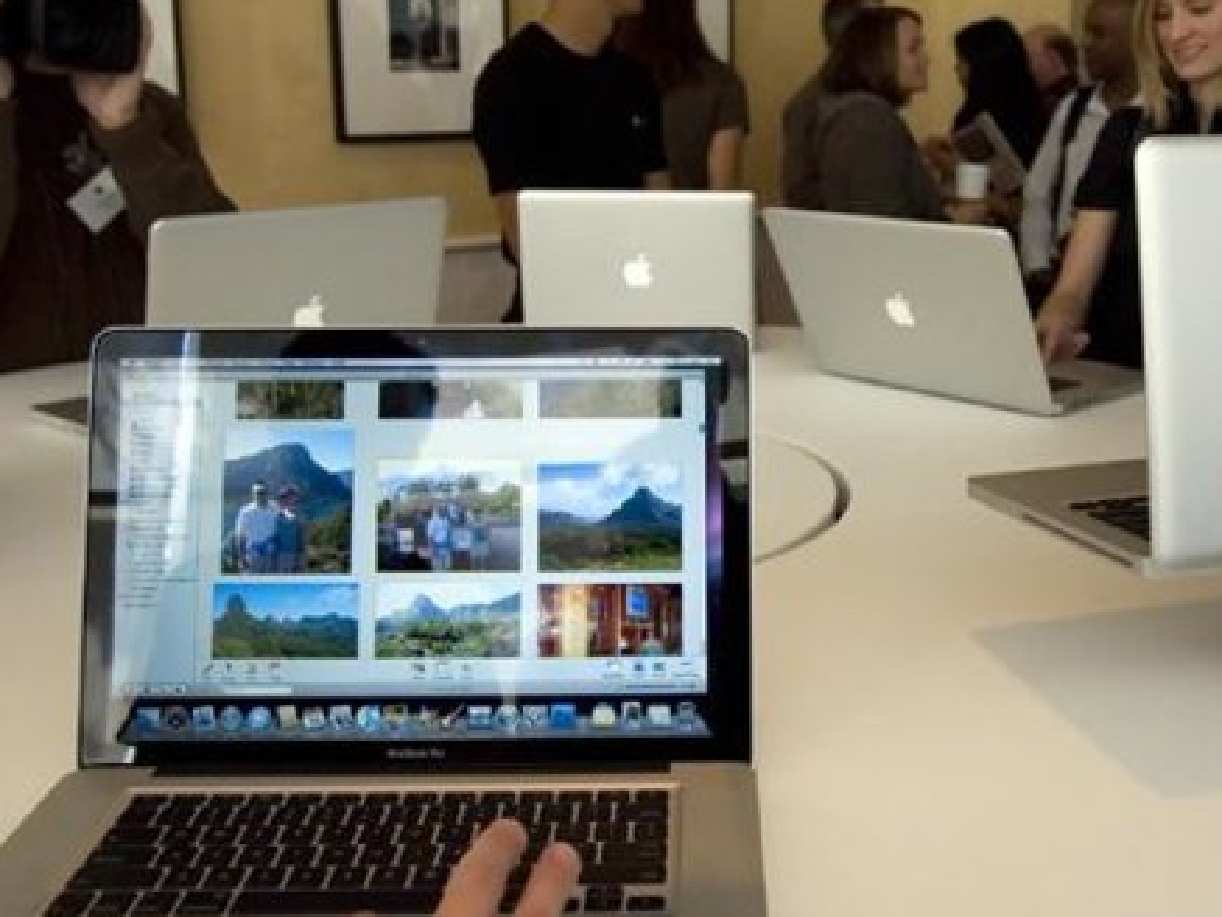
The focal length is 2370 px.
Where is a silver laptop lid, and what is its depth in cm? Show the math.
Location: (418, 546)
Endpoints: (88, 552), (748, 546)
Size in pixels = sqrt((748 - 88)**2 + (552 - 546)**2) = 660 px
True size ~ 36.0 cm
Depth = focal length * true size / size in pixels = 2370 * 36.0 / 660 = 129.3 cm
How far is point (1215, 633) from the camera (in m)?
1.542
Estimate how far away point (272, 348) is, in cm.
130.1
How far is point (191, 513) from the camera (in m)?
1.288
